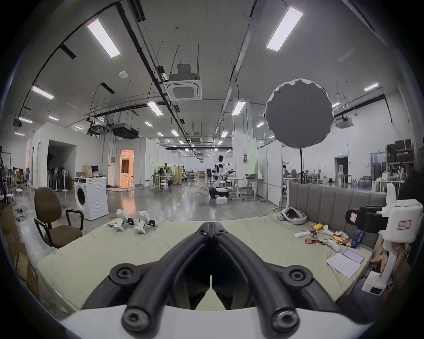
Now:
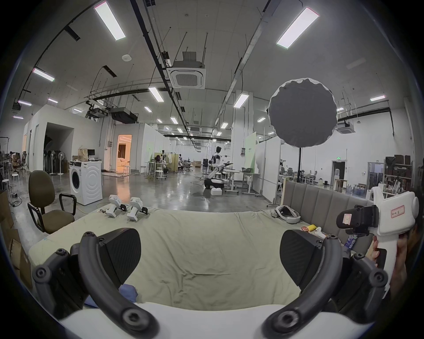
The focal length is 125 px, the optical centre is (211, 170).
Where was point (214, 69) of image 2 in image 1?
[210, 79]
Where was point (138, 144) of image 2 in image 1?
[140, 158]
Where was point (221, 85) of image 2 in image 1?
[218, 94]
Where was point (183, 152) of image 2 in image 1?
[186, 163]
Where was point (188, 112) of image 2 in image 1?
[188, 124]
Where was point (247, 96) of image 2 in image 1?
[244, 102]
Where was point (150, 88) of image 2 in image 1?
[149, 103]
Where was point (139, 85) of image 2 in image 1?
[138, 100]
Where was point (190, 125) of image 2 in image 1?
[191, 136]
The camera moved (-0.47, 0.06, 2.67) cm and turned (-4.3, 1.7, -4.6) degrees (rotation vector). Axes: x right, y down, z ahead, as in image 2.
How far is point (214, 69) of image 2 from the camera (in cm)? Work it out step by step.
Match in image 1: (210, 79)
Lens distortion: too large to triangulate
Depth ≈ 451.1 cm
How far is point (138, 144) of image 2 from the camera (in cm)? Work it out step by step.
Match in image 1: (140, 158)
Lens distortion: too large to triangulate
Depth ≈ 640.6 cm
